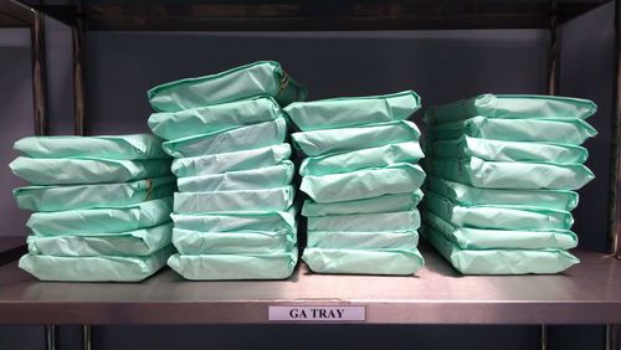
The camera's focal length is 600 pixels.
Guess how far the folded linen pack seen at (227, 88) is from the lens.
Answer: 32.7 in
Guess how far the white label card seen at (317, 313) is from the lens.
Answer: 29.4 in
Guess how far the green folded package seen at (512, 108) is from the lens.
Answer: 33.2 in
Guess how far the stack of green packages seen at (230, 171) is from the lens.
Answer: 33.2 in
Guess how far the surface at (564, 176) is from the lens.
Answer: 33.3 in
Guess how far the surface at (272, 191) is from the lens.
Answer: 32.7 in
